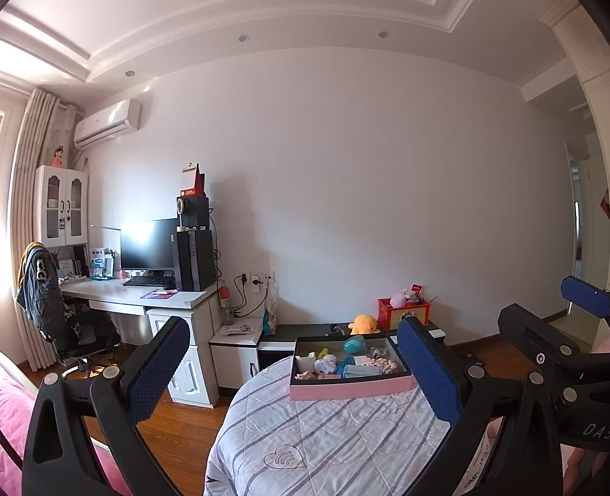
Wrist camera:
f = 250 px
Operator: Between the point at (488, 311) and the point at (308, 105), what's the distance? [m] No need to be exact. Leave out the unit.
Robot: 2.3
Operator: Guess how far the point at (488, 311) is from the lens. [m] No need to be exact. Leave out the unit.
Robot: 1.7
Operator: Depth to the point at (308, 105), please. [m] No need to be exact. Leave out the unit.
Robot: 1.7
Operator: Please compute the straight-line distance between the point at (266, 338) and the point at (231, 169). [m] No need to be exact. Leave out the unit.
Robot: 1.2
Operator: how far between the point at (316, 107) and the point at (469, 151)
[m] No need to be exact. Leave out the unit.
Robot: 1.3
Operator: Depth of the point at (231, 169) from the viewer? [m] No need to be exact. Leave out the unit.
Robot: 1.7
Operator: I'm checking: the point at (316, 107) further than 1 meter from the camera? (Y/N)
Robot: Y
